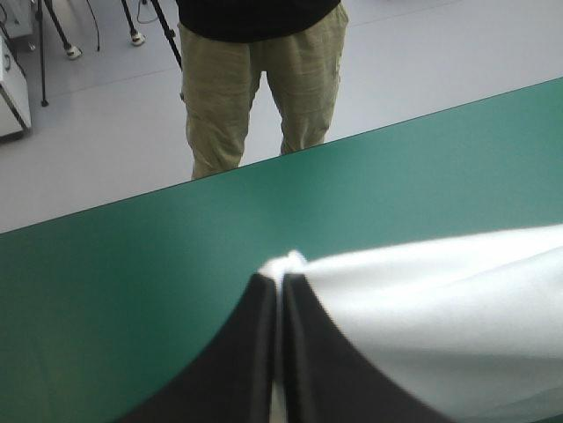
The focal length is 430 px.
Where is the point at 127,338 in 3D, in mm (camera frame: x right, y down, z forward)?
(-174, 172, 506)

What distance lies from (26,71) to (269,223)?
229.2 cm

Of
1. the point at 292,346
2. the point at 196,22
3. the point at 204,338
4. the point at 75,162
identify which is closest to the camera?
the point at 292,346

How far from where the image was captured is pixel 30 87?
7.373 feet

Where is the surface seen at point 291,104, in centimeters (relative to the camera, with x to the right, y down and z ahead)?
(3.2, -19.8, 100.5)

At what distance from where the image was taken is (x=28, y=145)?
1.966m

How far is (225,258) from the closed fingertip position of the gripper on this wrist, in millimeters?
460

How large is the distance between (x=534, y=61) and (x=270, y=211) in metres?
1.944

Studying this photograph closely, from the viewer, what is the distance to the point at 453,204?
0.609 m

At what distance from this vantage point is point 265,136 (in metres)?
1.831

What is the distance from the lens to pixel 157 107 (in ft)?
6.871

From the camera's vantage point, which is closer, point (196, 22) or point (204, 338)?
point (204, 338)

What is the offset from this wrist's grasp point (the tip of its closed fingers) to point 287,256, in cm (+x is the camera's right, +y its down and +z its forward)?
(1.1, 5.5, 44.8)

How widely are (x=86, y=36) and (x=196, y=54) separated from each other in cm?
204.9

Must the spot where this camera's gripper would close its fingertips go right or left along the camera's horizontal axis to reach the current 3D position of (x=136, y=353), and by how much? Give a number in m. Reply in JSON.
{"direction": "left", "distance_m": 0.160}

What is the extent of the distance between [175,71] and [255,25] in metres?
1.577

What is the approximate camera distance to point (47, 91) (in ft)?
7.320

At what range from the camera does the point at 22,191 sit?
5.855 feet

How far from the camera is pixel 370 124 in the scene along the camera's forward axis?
1804 millimetres

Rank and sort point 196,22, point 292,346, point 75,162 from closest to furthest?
point 292,346, point 196,22, point 75,162

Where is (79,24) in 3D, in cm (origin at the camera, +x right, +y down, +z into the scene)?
(-119.9, -100.4, 266.2)

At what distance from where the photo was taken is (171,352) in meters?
0.491

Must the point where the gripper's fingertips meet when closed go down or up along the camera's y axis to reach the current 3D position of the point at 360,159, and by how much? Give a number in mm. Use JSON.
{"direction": "up", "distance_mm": 78}

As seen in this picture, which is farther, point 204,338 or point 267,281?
point 204,338

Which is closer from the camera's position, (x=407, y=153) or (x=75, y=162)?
(x=407, y=153)

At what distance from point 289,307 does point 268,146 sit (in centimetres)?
170.5
